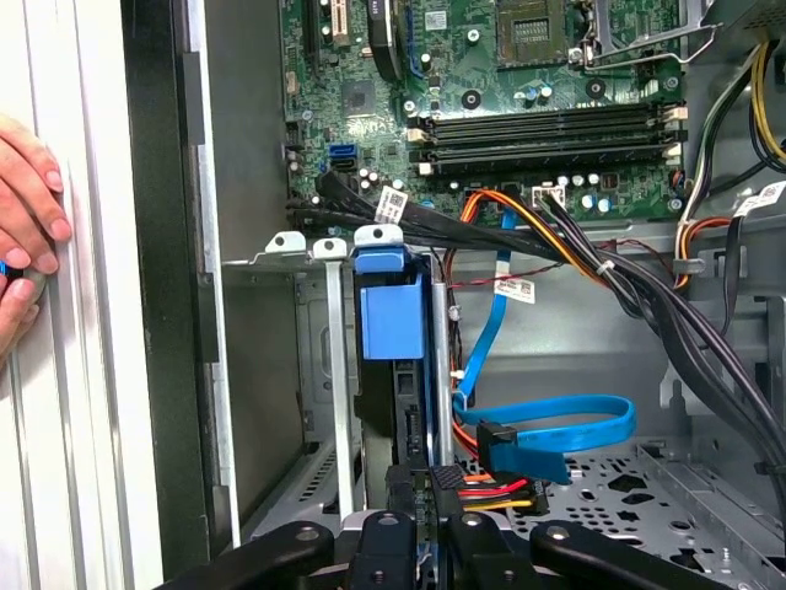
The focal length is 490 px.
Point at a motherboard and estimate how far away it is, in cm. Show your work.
Position in the image: (437, 98)
Edge pixels: (285, 110), (684, 110)
Apparent size = 684 − 285 = 399 px
Actual size ≈ 24.0 cm
Depth = focal length × actual size / apparent size = 490 × 24.0 / 399 = 29.5 cm
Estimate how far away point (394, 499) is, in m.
0.14
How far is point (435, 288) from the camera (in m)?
0.18
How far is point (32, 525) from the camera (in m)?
0.38
